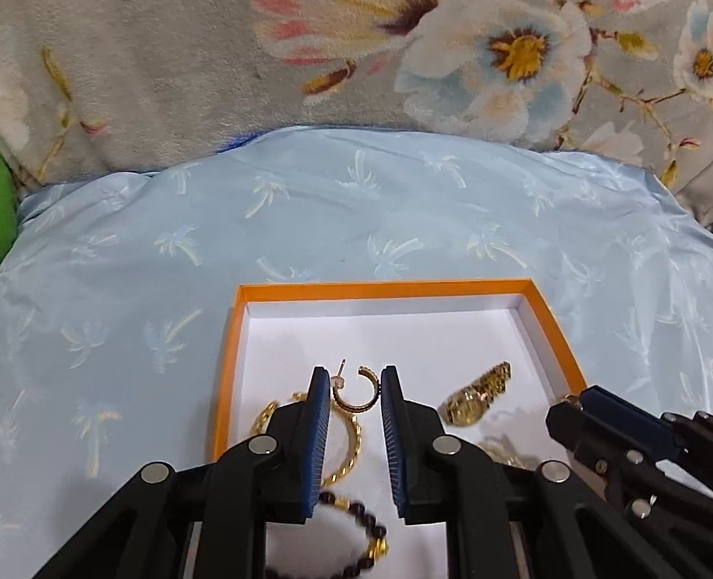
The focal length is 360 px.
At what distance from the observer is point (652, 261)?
0.936 feet

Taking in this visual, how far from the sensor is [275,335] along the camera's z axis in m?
0.229

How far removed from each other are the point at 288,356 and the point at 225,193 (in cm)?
17.2

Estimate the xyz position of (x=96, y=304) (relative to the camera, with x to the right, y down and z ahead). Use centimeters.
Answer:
(-20.2, 1.3, 22.6)

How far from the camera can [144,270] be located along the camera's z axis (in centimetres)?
25.0

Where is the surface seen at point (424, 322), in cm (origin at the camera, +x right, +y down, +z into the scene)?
(4.7, 2.3, 24.3)

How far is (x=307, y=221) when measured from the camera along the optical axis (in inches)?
11.42

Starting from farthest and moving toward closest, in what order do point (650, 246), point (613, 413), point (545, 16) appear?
point (650, 246) > point (545, 16) > point (613, 413)

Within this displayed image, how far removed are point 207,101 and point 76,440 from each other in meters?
0.319

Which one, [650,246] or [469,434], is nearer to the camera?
[469,434]

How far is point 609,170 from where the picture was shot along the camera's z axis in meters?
0.391

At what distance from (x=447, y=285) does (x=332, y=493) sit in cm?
14.9

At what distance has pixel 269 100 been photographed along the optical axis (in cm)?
31.7

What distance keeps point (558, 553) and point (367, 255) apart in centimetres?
24.9

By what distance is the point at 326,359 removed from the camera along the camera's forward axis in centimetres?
21.9

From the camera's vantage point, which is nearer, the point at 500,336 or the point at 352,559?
the point at 352,559

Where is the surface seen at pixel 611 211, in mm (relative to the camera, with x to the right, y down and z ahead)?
(288, -87, 323)

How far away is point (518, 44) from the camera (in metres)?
0.266

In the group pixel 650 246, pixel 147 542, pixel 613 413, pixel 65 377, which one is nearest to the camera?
pixel 147 542

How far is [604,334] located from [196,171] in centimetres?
39.9

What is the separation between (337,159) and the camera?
1.029 ft

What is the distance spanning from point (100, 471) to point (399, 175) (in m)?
0.322
